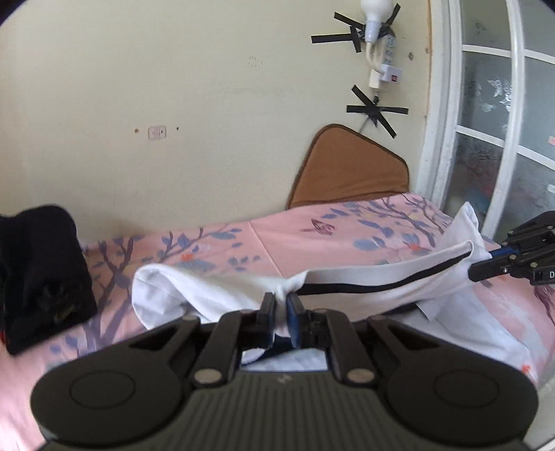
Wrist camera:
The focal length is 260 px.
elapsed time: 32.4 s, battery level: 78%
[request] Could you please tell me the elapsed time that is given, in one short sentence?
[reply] The elapsed time is 32.4 s.
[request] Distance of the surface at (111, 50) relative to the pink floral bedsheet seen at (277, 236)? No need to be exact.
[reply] approx 18 inches
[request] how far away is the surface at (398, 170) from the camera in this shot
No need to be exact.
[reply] Roughly 26 inches.
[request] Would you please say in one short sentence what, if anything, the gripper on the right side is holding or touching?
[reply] The gripper on the right is holding a corner of the white cloth.
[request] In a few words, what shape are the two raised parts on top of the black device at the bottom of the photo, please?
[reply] Round, like short discs
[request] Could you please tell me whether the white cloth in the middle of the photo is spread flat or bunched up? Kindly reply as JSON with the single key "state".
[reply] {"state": "bunched up"}
